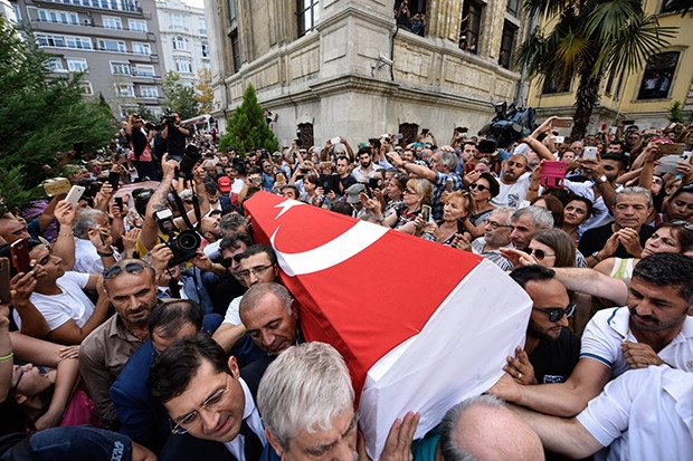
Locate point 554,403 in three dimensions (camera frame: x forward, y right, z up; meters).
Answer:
(1.20, 0.85, -0.70)

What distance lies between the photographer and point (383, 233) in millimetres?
1639

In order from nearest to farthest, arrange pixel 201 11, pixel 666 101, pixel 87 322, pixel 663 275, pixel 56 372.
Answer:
pixel 663 275 < pixel 56 372 < pixel 87 322 < pixel 666 101 < pixel 201 11

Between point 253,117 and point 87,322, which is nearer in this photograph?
point 87,322

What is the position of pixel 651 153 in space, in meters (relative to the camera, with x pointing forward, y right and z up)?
(3.08, 3.17, 0.80)

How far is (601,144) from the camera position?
806 cm

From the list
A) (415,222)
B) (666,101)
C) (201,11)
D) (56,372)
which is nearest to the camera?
(56,372)

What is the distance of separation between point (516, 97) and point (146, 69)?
4379 cm

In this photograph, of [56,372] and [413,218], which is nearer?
[56,372]

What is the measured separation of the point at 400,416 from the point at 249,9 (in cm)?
1498

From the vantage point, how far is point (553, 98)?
17328mm

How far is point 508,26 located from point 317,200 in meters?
14.5

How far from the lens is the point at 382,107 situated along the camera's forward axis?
8836 millimetres

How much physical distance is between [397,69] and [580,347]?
926 cm

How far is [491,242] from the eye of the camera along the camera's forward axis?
97.5 inches

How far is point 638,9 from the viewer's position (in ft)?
18.1

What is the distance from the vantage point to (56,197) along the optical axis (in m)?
3.26

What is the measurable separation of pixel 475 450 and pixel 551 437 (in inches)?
16.3

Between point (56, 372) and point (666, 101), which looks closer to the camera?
point (56, 372)

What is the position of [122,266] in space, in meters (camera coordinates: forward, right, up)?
(1.80, -1.36, -0.22)

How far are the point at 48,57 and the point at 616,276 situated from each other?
23.5ft

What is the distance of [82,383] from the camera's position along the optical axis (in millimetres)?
1869

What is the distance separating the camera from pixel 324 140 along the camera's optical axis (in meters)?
9.31
